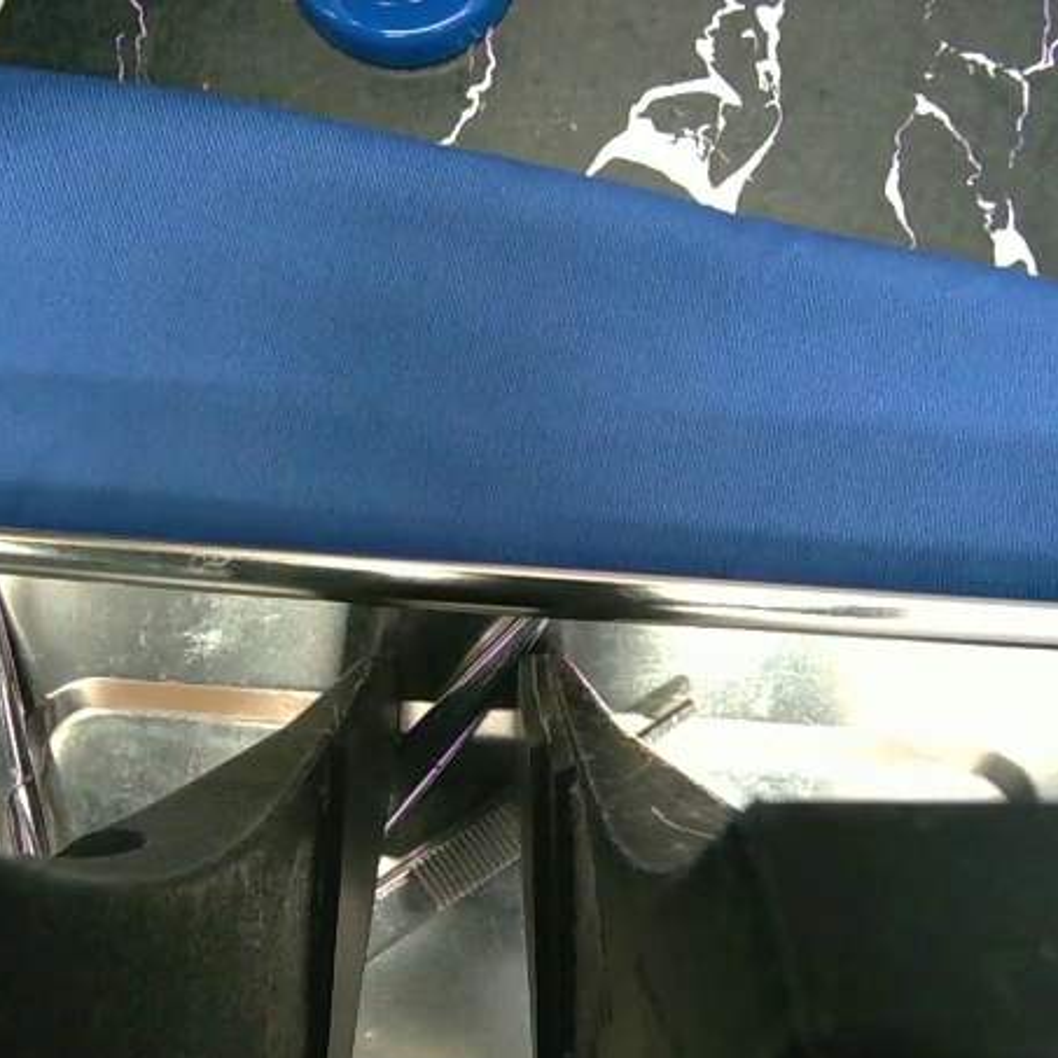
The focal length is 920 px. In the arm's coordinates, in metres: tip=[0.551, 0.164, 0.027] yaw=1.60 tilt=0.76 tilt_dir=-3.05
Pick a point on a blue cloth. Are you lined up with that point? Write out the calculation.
Blue cloth: pixel (59, 302)
Spot straight below the gripper: (455, 668)
Gap right in the image ~ -0.059 m
Gap up in the image ~ 0.059 m
Image right, in the arm's axes = (cos(yaw), sin(yaw)) = (cos(1.60), sin(1.60)) = (-0.029, 1.000)
Image up, in the arm's axes = (-sin(yaw), cos(yaw)) = (-1.000, -0.029)
Move = gap right * image right + gap up * image up = -0.059 * (-0.029, 1.000) + 0.059 * (-1.000, -0.029) = (-0.057, -0.061) m
Target = tip + move = (0.551, 0.164) + (-0.057, -0.061) = (0.494, 0.103) m
Distance to move = sqrt((-0.057)**2 + (-0.061)**2) = 0.083 m
Lined up (within 0.02 m)? 0.083 >= 0.02, so no
